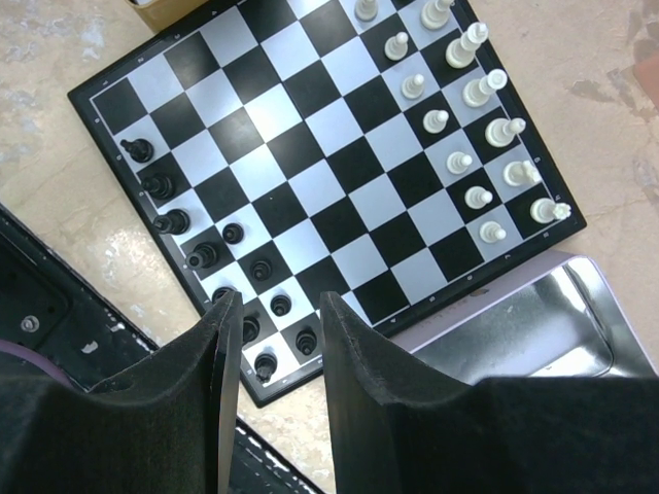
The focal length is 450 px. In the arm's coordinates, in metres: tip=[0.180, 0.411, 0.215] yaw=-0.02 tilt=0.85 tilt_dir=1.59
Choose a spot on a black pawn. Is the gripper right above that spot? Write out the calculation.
Black pawn: pixel (281, 304)
Spot straight below the gripper: (297, 261)
Error right in the picture: about -0.011 m
Error up in the picture: about -0.031 m
Picture right, in the arm's axes = (cos(yaw), sin(yaw)) = (cos(-0.02), sin(-0.02)) = (1.000, -0.020)
Picture up, in the arm's axes = (-sin(yaw), cos(yaw)) = (0.020, 1.000)
Move = error right * picture right + error up * picture up = -0.011 * (1.000, -0.020) + (-0.031) * (0.020, 1.000) = (-0.012, -0.031) m
New position = tip + move = (0.180, 0.411) + (-0.012, -0.031) = (0.168, 0.380) m
Length of the move = sqrt((-0.012)^2 + (-0.031)^2) = 0.033 m
Lined up (within 0.02 m)? 0.033 >= 0.02, so no
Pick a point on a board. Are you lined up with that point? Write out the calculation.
Board: pixel (300, 156)
Spot straight below the gripper: (297, 261)
Error right in the picture: about 0.002 m
Error up in the picture: about 0.077 m
Picture right, in the arm's axes = (cos(yaw), sin(yaw)) = (cos(-0.02), sin(-0.02)) = (1.000, -0.020)
Picture up, in the arm's axes = (-sin(yaw), cos(yaw)) = (0.020, 1.000)
Move = error right * picture right + error up * picture up = 0.002 * (1.000, -0.020) + 0.077 * (0.020, 1.000) = (0.004, 0.077) m
New position = tip + move = (0.180, 0.411) + (0.004, 0.077) = (0.184, 0.488) m
Length of the move = sqrt(0.004^2 + 0.077^2) = 0.077 m
Lined up (within 0.02 m)? 0.077 >= 0.02, so no
